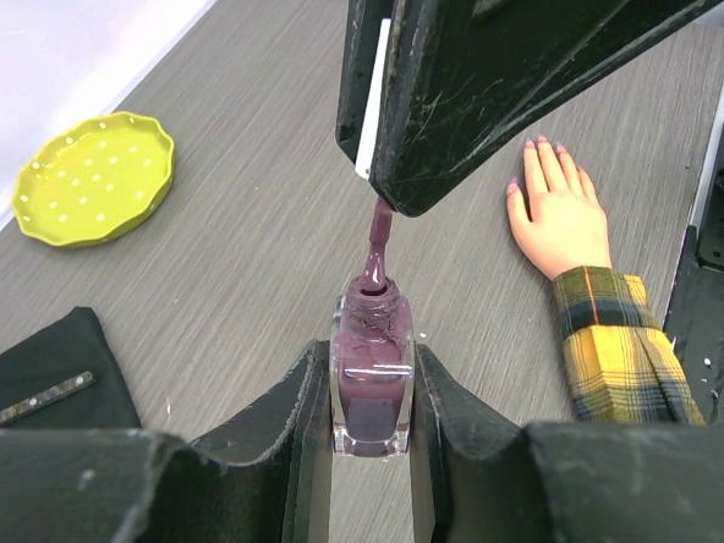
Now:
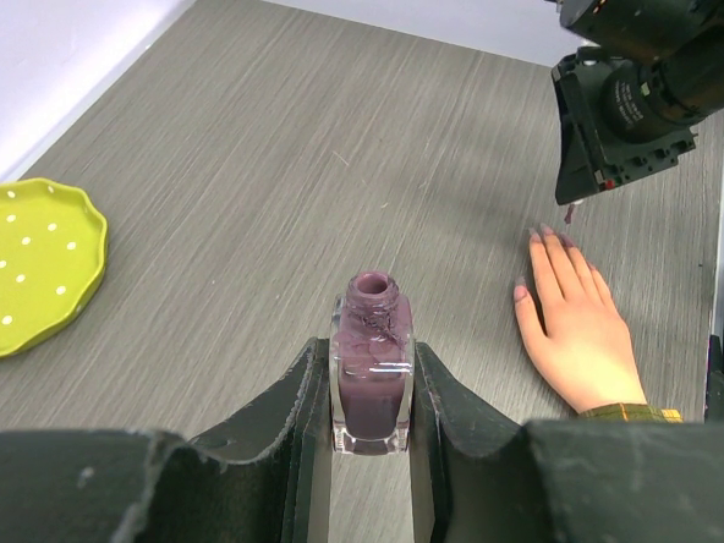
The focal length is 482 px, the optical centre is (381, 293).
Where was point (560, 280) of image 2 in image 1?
[547, 176]
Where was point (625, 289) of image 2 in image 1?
[611, 188]
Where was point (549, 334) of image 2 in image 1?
[533, 219]
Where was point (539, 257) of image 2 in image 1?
[531, 159]
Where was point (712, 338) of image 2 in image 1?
[689, 228]
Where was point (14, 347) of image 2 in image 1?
[101, 236]
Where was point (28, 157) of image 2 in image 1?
[115, 99]
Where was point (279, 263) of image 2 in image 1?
[310, 173]
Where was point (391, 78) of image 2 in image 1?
hidden
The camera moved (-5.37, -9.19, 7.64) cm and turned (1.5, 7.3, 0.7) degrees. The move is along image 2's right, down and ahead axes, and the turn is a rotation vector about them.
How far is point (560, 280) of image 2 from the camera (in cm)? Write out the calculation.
In image 1: (547, 176)
Lens distortion: small
Without the rotation = (547, 176) rotated by (-1.5, -7.3, -0.7) degrees = (479, 191)
Parallax in y = 191 − 280 = -89 px
Pixels from centre = 191 − 293 = -102 px
Depth = (focal length × move down − pixels from centre × move ahead) ÷ parallax = (482 × (-9.19) − (-102) × 7.64) ÷ (-89) = (-4429.58 − (-779.28)) ÷ (-89) = -3650.3 ÷ (-89) = 41.0 cm
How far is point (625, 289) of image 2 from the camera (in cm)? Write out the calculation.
In image 1: (611, 188)
Lens distortion: small
Without the rotation = (611, 188) rotated by (-1.5, -7.3, -0.7) degrees = (537, 204)
Parallax in x = 537 − 625 = -88 px
Pixels from centre = 537 − 381 = 156 px
Depth = (focal length × move right − pixels from centre × move ahead) ÷ parallax = (482 × (-5.37) − 156 × 7.64) ÷ (-88) = (-2588.34 − 1191.84) ÷ (-88) = -3780.18 ÷ (-88) = 43.0 cm
